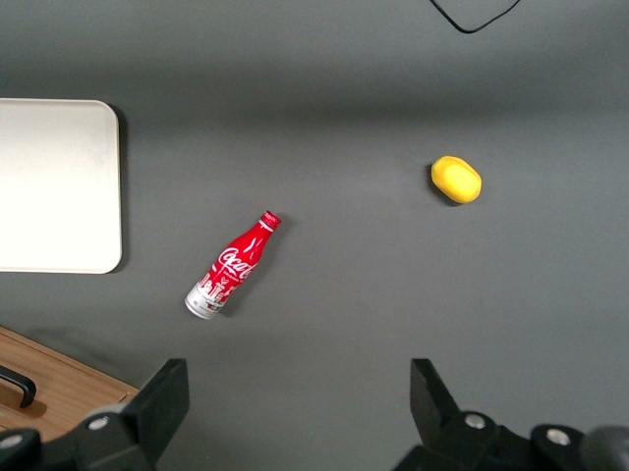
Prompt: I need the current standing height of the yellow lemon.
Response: 1.7 inches

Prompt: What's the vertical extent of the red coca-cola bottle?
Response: 1.7 inches

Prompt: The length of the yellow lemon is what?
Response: 3.2 inches

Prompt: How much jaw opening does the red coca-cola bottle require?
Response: 2.0 inches

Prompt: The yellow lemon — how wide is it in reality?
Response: 2.1 inches

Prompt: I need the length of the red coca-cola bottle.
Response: 7.8 inches

